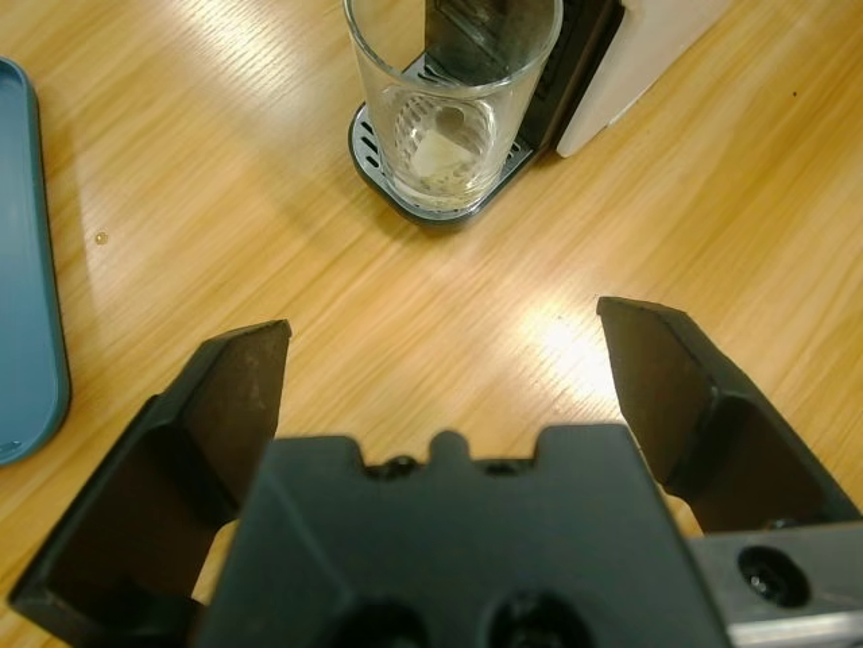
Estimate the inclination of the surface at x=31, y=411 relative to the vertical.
roughly 89 deg

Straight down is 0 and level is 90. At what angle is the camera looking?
roughly 12 deg

